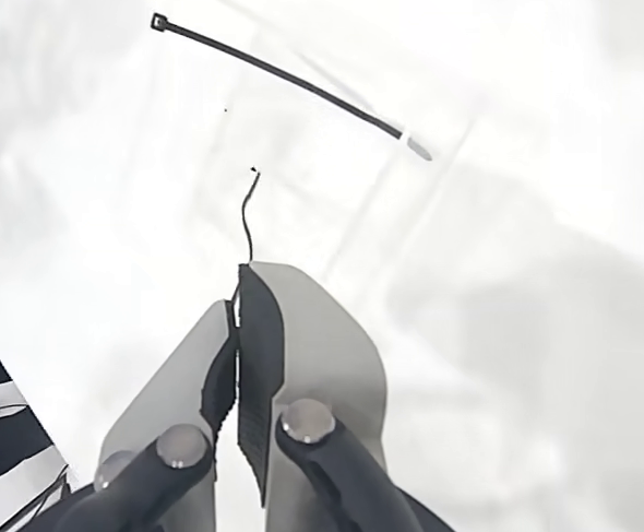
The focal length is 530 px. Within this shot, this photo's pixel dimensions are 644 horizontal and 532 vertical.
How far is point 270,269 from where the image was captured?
11.7cm

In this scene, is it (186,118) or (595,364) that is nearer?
(595,364)

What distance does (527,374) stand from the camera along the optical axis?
167mm

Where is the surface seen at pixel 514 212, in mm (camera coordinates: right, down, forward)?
(55, -16, 158)

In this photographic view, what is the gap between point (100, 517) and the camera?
0.070m

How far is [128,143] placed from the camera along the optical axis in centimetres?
24.3

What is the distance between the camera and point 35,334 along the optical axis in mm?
335

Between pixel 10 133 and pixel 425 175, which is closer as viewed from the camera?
pixel 425 175

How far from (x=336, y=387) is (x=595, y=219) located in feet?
0.311

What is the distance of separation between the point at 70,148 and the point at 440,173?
0.202 metres

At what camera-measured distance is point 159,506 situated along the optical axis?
75mm

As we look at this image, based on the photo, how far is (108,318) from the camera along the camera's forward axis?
0.284 metres

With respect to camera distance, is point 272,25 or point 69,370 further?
point 69,370

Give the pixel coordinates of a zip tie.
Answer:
[279,73]

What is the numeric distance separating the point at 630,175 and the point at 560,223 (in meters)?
0.021

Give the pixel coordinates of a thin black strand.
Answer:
(250, 241)

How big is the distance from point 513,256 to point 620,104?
0.049 metres

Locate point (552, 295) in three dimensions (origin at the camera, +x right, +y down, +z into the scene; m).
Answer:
(0.065, 0.008, 0.158)

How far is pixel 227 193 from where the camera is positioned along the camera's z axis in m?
0.216
